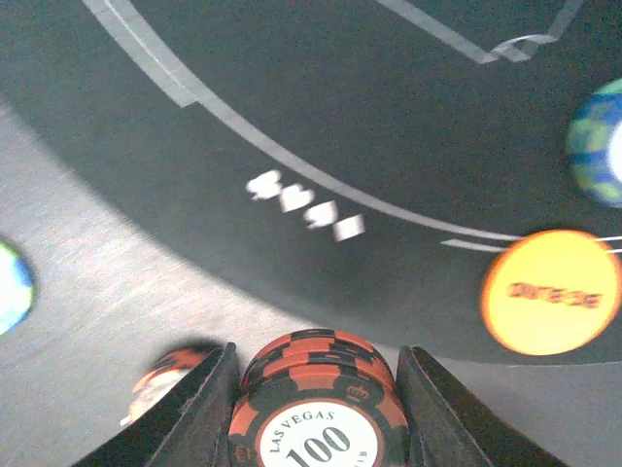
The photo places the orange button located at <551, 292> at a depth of 0.14 m.
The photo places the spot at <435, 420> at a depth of 0.07 m.
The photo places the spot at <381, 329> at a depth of 0.14 m.
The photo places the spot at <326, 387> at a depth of 0.07 m.
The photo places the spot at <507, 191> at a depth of 0.13 m.
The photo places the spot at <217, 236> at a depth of 0.13 m.
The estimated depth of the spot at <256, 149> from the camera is 0.13 m.
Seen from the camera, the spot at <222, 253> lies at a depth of 0.14 m.
